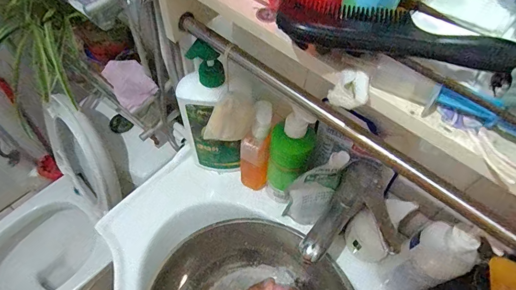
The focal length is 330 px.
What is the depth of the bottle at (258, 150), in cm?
53.8
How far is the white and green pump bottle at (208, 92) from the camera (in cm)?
51.8
